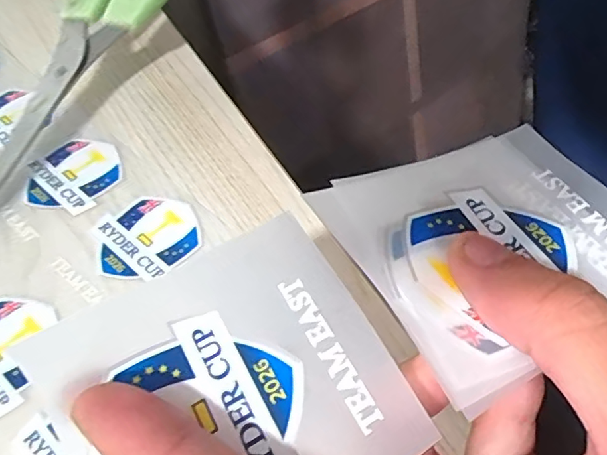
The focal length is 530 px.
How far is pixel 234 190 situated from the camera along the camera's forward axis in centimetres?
25.1

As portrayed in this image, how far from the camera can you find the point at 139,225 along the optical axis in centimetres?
23.8

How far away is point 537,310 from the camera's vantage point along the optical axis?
10.6 centimetres

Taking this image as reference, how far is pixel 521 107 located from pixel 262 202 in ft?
3.234

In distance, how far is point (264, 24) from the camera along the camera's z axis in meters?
0.654

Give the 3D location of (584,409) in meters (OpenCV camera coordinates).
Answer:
(0.053, 0.034, 0.099)

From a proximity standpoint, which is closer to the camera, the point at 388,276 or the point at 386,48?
the point at 388,276

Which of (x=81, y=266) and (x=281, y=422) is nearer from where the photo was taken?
(x=281, y=422)

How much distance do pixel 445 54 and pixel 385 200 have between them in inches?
30.77

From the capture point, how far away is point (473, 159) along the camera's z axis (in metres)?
0.156

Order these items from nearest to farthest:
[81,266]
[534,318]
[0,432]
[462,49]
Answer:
[534,318] → [0,432] → [81,266] → [462,49]

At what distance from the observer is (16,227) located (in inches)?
9.41

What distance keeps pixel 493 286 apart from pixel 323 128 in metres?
0.691

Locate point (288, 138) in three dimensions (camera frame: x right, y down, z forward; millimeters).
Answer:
(-21, -127, 761)

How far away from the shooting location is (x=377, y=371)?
0.400 feet

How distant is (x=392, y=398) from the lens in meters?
0.119

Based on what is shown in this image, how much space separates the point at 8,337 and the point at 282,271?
132mm

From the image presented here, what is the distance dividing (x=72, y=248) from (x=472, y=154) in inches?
6.64

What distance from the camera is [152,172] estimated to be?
0.841 feet

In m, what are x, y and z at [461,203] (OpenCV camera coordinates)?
(0.044, -0.007, 0.146)

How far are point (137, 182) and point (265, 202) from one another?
0.062m

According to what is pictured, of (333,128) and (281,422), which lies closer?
(281,422)

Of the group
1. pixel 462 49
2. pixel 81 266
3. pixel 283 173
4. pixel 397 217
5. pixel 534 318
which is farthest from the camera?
pixel 462 49
